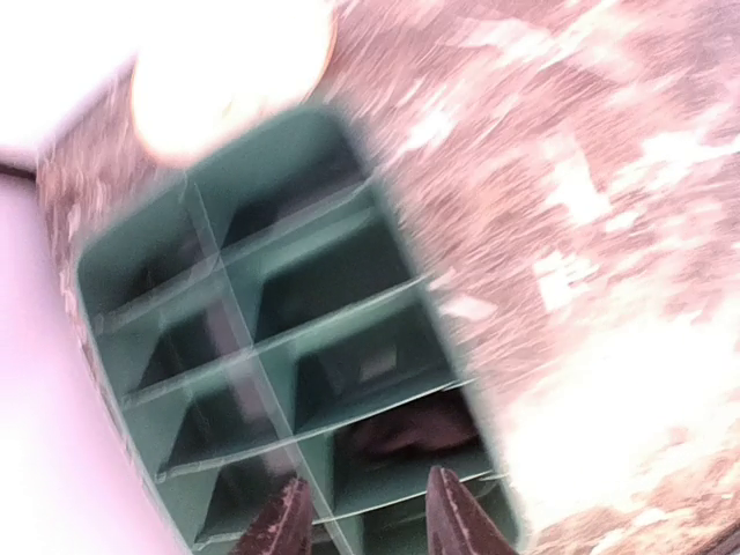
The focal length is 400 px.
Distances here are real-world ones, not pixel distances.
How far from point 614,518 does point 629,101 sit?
35.2cm

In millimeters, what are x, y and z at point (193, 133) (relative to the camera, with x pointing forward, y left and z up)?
(316, 148, 129)

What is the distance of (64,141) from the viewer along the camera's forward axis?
0.369 metres

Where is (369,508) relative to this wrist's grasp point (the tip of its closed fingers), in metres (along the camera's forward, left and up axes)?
(0.127, -0.003, -0.088)

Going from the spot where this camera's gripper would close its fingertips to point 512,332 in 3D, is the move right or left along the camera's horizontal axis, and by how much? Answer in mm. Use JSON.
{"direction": "right", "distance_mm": 108}

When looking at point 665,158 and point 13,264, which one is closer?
point 665,158

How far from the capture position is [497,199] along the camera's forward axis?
276 millimetres

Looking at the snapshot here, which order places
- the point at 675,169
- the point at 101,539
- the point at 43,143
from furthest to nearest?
the point at 43,143 → the point at 101,539 → the point at 675,169

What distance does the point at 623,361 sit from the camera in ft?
0.831

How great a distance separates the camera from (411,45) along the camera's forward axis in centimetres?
29.1

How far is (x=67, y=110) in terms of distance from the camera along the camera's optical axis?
358mm

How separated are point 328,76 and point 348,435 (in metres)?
0.284

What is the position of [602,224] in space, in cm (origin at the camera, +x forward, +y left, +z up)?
(26.0, -18.4, 4.1)

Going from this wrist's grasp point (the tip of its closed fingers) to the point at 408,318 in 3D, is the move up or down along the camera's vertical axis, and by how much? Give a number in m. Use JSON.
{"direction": "up", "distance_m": 0.026}

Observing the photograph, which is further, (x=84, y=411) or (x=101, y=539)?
(x=84, y=411)

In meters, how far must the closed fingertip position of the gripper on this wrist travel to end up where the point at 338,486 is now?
0.179

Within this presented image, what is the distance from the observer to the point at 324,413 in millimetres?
264

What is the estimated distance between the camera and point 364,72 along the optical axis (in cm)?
29.8

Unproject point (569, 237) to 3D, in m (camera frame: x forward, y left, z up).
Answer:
(0.265, -0.155, 0.031)

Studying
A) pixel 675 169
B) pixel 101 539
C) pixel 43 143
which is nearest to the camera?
pixel 675 169

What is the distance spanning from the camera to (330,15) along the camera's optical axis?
0.306m

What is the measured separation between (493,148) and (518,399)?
0.188 m

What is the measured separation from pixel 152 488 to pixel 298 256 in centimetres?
20.8

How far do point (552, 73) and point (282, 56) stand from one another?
22.6 cm

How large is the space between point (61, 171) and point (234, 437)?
1.191ft

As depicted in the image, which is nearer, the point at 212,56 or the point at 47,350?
the point at 212,56

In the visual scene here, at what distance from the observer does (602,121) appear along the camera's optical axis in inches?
10.26
